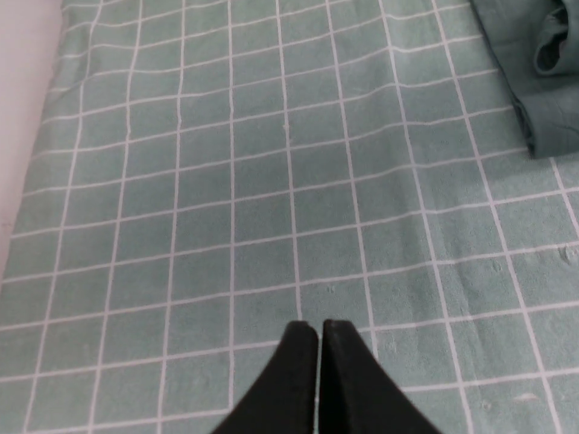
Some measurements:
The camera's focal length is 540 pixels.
Relative to the camera, the checked cloth seen at [280, 211] sits at a depth of forty-two centimetres.
The Euclidean distance from the surface at [75, 280] to the checked cloth seen at [280, 211] measures seventeen centimetres.
Weighing the surface at [40, 40] against the surface at [47, 306] for camera distance, the nearer is the surface at [47, 306].
Comparing the surface at [271, 340] with the surface at [75, 280], the object at greater depth is the surface at [75, 280].
Between the surface at [462, 304] and the surface at [209, 263], the one closer to the camera is the surface at [462, 304].
The direct distance between the surface at [47, 306] and the surface at [271, 340] works out to eighteen centimetres.
The surface at [494, 245] sits thirty-seven centimetres from the camera.
Taking depth into account, the surface at [209, 263] and the surface at [40, 40] are thirty-eight centimetres apart.
